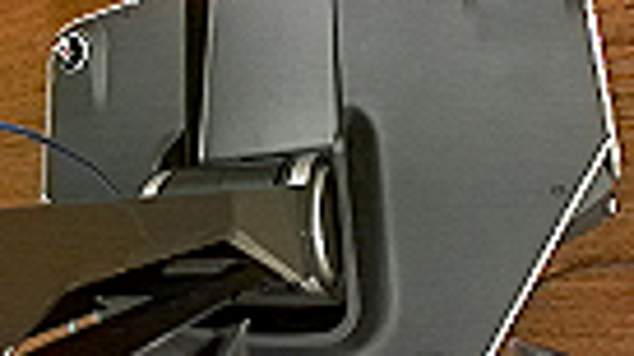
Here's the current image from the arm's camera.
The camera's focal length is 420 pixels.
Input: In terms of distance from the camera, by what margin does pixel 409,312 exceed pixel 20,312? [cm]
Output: by 25.4 cm
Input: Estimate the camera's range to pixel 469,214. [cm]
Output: That's 37.6 cm.
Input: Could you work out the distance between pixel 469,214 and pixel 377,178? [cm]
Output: The distance is about 8.9 cm.
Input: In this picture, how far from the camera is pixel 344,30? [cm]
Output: I'd estimate 43.0 cm.
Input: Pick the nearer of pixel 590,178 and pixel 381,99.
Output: Pixel 590,178, by the look of it.
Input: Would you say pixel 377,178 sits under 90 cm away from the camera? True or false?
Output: True
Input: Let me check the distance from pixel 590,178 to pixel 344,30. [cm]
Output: My estimate is 26.4 cm.
